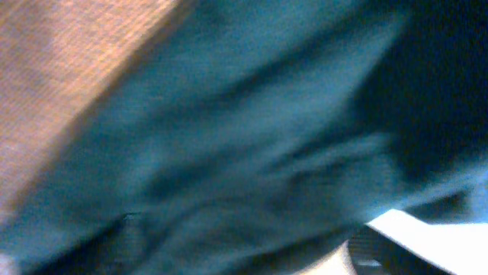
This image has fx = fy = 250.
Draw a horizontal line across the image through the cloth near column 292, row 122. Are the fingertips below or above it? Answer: below
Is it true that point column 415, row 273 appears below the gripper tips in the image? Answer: yes
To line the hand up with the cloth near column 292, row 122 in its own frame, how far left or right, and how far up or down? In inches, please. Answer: right 0.8; up 1.4
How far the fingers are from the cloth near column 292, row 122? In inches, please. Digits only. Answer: 1.8
